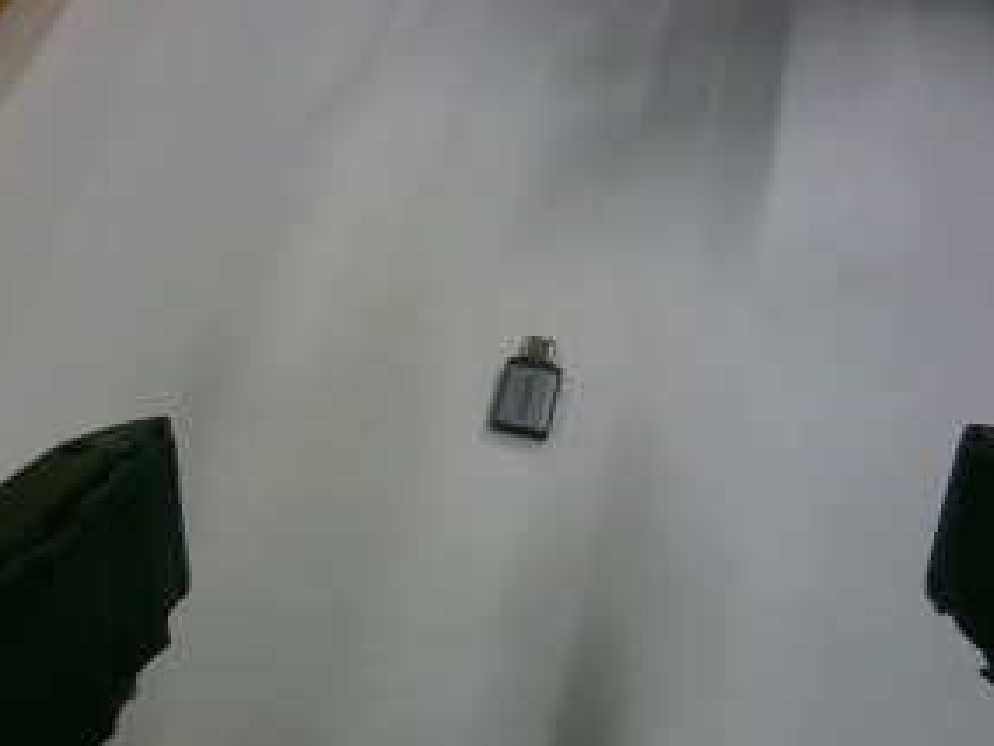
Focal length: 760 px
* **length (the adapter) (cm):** 2.7
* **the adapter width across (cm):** 1.6
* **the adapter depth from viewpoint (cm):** 18.9
